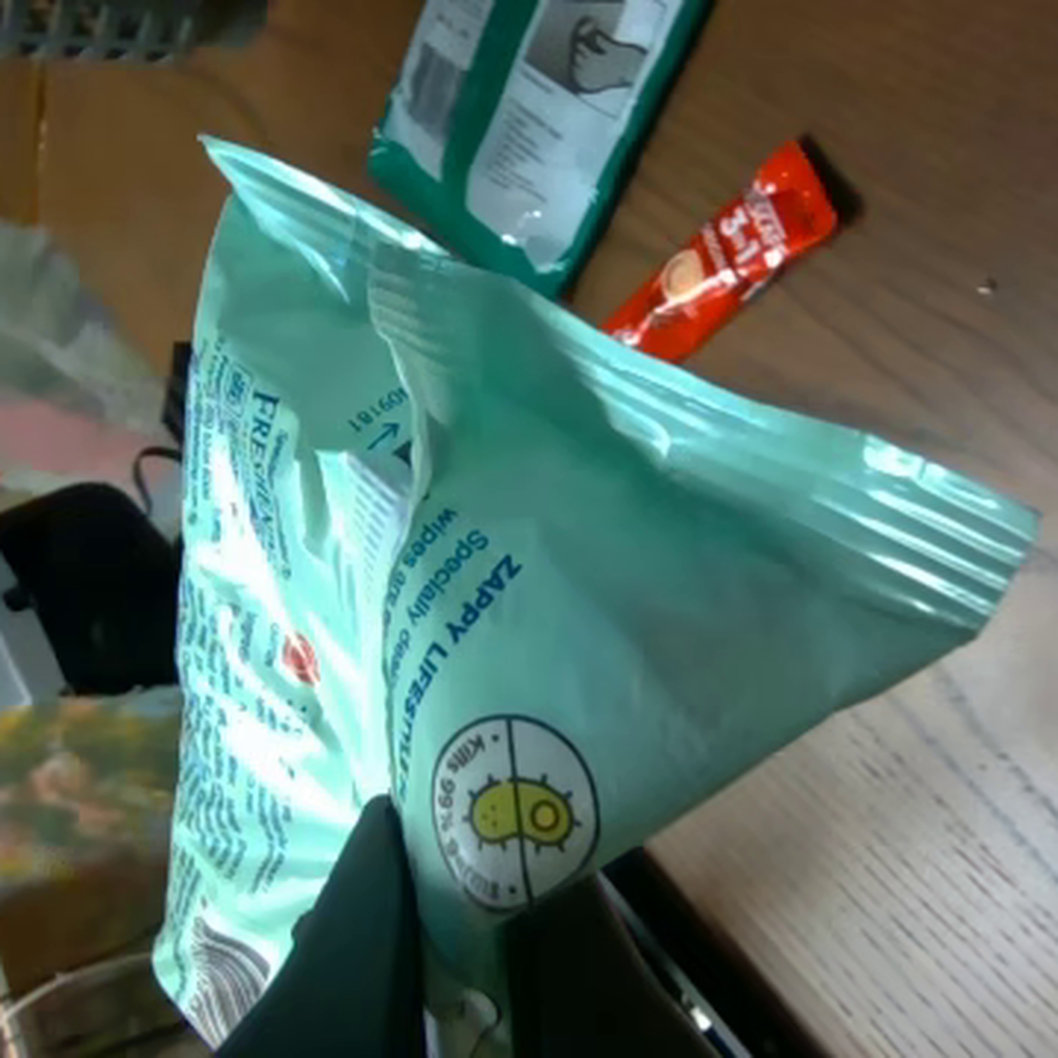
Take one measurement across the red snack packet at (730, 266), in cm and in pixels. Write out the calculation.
Actual size ≈ 2.6 cm
Edges: (700, 236), (756, 292)
Apparent size = √((756 - 700)² + (292 - 236)²) = 79 px
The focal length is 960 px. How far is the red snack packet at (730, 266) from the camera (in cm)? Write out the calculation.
Distance from the camera = focal length · actual size / apparent size = 960 · 2.6 / 79 = 31.6 cm
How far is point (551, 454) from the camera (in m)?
0.096
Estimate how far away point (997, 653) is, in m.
0.262
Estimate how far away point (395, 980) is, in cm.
6.4
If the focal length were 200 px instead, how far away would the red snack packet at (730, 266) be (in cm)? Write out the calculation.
Distance from the camera = focal length · actual size / apparent size = 200 · 2.6 / 79 = 6.6 cm
